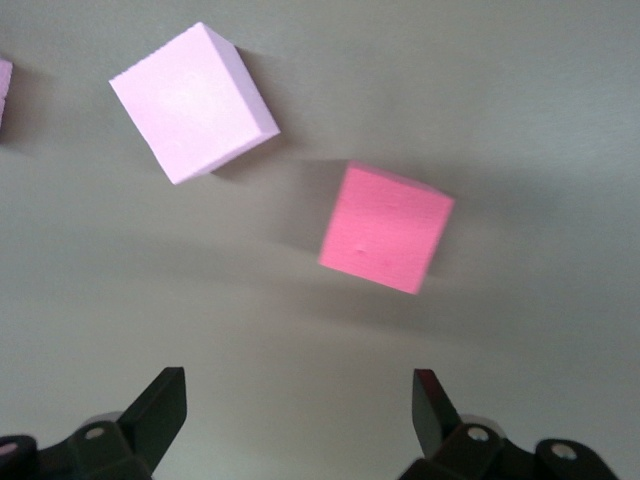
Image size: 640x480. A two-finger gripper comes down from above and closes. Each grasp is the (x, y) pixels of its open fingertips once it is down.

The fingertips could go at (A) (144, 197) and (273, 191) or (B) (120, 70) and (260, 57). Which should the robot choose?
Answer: B

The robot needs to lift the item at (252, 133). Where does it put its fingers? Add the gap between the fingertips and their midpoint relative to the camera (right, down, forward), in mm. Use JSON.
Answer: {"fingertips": [[157, 46], [246, 173]], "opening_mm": 90, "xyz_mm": [-74, -81, 237]}

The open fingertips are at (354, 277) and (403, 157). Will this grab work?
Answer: Yes

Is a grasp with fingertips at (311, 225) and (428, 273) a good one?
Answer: Yes

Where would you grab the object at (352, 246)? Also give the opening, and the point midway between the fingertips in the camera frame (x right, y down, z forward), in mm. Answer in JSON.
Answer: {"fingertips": [[318, 201], [439, 240]], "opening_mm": 82, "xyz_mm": [36, -15, 249]}

